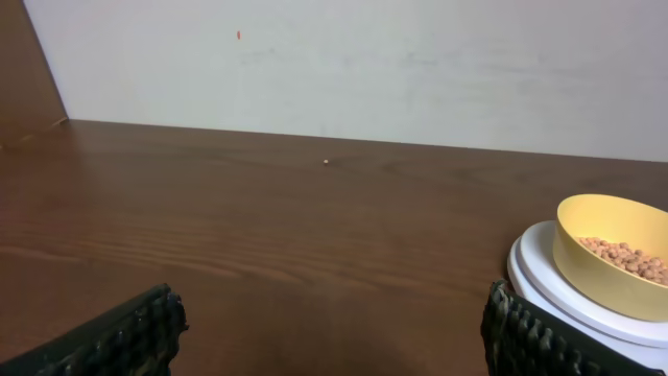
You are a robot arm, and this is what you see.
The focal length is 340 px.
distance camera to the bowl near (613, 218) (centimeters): 31.2
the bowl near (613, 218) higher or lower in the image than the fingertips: higher
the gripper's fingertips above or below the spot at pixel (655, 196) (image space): below
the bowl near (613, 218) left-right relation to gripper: right
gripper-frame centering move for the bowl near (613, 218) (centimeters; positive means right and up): 25.8, -9.0
